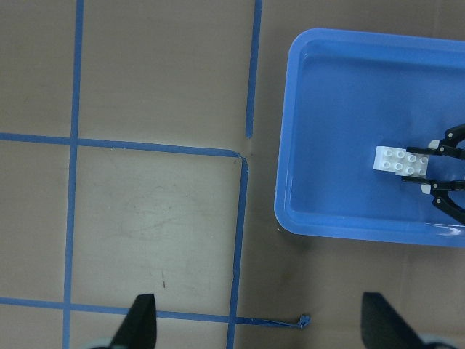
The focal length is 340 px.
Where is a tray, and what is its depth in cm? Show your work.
Location: (290, 145)
Edges: (368, 240), (385, 34)
Apparent span = sqrt((385 - 368)**2 + (240 - 34)**2) = 207 px
Physical span ~ 26.6 cm
Distance = focal length * physical span / apparent span = 340 * 26.6 / 207 = 43.7 cm
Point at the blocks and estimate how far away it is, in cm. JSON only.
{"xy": [401, 162], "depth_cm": 45.0}
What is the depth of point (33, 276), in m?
0.489
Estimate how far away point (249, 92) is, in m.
0.465
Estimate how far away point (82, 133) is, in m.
0.472
